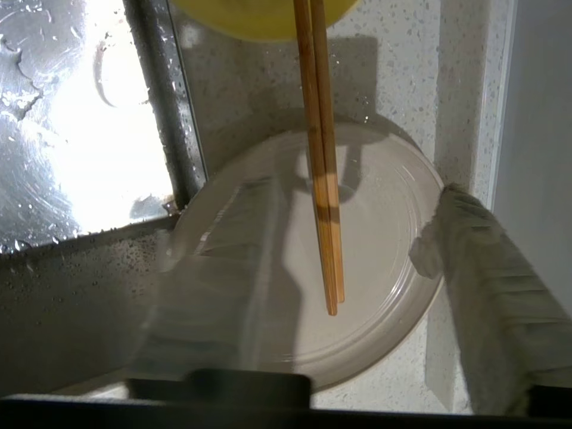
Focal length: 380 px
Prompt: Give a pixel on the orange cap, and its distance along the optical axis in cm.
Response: I can't answer that: there isn't an orange cap in the photo.

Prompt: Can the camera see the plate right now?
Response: Yes

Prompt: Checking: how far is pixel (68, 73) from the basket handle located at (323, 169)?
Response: There isn't a basket handle in this view.

